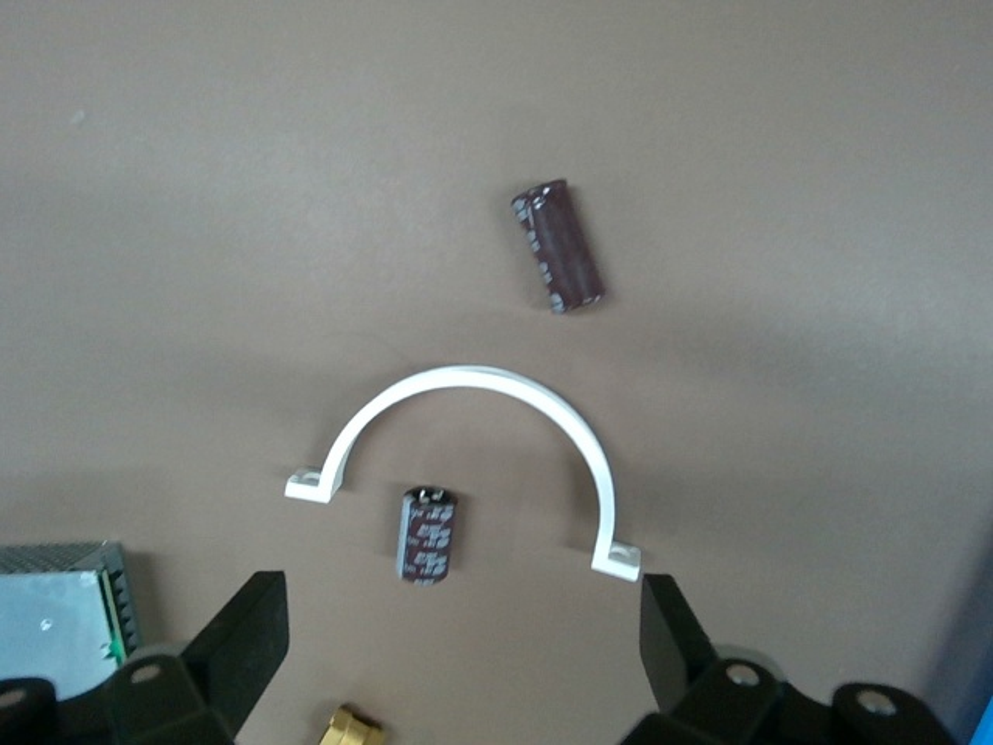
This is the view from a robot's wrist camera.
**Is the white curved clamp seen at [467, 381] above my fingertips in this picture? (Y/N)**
Y

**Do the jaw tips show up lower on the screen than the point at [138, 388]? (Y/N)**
Y

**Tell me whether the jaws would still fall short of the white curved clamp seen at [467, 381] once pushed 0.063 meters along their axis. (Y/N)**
Y

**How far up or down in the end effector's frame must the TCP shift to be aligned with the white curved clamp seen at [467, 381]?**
0.048 meters up

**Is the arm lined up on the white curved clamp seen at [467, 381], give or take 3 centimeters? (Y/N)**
N

